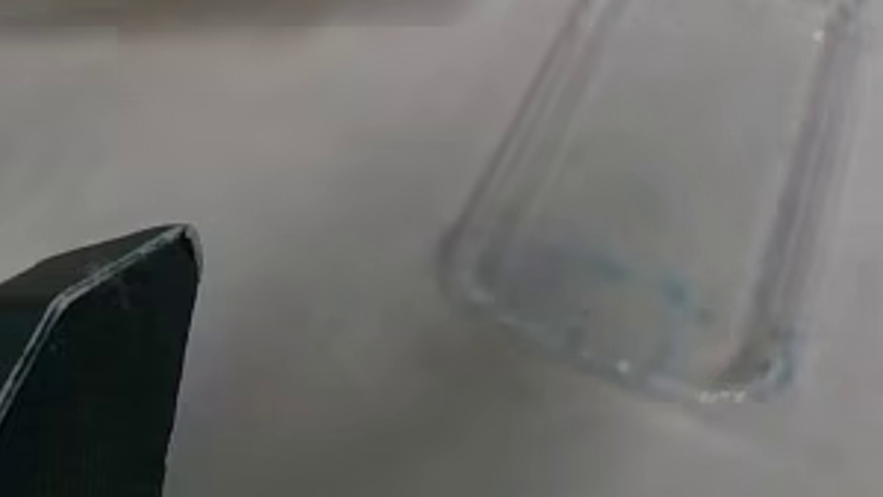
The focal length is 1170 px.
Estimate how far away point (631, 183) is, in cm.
23.0
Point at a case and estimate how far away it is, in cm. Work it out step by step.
Location: (657, 151)
Endpoints: (520, 106), (829, 213)
Apparent size = √((829 − 520)² + (213 − 106)²) = 327 px
Real size ≈ 6.5 cm
Depth = focal length × real size ÷ apparent size = 1170 × 6.5 ÷ 327 = 23.3 cm
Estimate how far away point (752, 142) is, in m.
0.241
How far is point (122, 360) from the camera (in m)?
0.083
